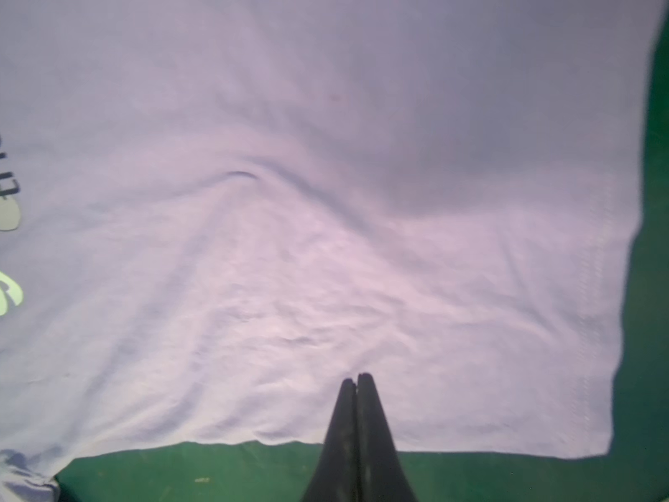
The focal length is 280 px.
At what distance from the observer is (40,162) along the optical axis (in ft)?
0.488

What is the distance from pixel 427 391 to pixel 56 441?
0.859 feet

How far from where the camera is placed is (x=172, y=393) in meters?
0.192

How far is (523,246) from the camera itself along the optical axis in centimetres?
13.9

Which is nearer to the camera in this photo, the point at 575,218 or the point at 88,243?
the point at 575,218

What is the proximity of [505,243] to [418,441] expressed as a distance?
0.133 metres

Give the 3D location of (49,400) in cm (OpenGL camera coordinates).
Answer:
(-19.1, -9.4, -20.5)

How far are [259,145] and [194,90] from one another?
0.118 feet

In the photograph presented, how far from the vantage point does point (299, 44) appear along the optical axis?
0.393 ft

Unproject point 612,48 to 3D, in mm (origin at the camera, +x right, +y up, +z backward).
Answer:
(118, 80, -109)

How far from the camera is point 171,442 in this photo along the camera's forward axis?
20.8 centimetres

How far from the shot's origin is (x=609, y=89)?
0.114 m

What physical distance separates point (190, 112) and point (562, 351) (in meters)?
0.229

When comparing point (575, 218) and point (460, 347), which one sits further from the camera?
point (460, 347)

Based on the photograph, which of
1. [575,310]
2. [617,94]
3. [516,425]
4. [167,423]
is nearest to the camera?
[617,94]

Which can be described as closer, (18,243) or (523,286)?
(523,286)

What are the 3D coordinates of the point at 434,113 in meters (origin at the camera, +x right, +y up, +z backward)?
(0.046, 0.059, -0.123)

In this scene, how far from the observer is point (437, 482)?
0.650ft

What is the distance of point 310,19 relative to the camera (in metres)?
0.116

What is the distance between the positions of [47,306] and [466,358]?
0.815 feet

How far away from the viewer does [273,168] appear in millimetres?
138

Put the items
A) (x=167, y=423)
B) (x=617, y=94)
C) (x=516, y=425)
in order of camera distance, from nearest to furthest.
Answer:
1. (x=617, y=94)
2. (x=516, y=425)
3. (x=167, y=423)

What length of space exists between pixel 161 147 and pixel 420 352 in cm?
17.1
